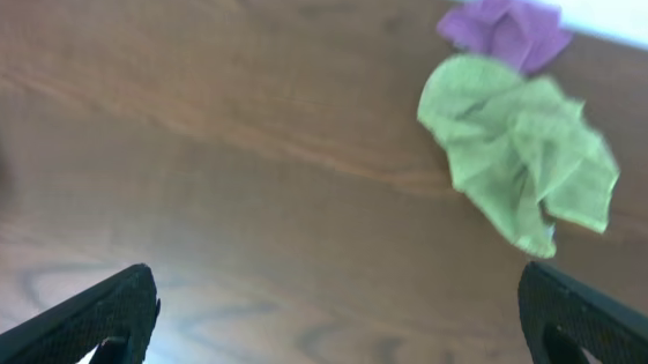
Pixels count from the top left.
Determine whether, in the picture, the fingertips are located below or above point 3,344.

above

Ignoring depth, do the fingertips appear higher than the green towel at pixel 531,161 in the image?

no

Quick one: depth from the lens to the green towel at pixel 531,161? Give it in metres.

0.46 m

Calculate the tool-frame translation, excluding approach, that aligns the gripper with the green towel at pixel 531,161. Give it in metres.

0.24 m to the right; 0.13 m down

